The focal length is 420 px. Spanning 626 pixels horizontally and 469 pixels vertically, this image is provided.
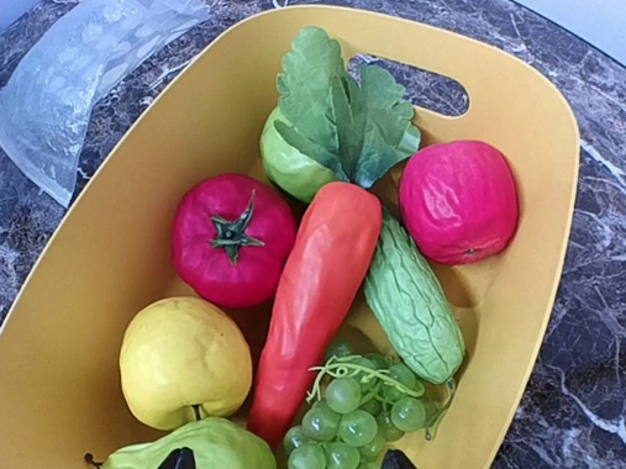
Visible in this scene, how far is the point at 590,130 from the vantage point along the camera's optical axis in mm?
312

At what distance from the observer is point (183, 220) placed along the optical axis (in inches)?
9.19

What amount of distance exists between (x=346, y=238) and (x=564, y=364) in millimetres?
170

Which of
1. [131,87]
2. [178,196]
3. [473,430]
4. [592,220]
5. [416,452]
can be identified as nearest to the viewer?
[473,430]

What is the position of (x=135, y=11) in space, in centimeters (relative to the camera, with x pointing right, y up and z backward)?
(-22.9, 29.9, -47.3)

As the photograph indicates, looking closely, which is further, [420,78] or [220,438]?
[420,78]

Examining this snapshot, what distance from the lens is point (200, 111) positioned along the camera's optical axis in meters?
0.239

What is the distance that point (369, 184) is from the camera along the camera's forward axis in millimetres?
238

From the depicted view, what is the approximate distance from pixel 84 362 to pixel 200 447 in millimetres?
89

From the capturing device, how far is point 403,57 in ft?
0.778

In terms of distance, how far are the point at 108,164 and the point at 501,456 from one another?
0.915ft

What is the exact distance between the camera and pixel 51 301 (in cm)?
18.3

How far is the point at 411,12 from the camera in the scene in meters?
0.401

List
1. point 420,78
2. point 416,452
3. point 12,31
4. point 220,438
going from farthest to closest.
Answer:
point 12,31 → point 420,78 → point 416,452 → point 220,438

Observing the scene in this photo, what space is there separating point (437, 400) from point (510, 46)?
343mm

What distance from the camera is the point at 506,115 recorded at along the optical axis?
224mm

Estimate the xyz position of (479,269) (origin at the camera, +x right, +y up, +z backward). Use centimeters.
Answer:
(10.5, -2.1, -25.3)

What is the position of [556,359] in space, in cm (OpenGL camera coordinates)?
(15.9, -7.9, -23.6)

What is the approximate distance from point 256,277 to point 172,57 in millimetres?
310

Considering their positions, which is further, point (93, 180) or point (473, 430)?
point (93, 180)

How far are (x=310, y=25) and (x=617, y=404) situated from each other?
1.036 ft

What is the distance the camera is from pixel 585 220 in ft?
0.907

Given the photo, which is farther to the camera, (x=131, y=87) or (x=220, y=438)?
(x=131, y=87)
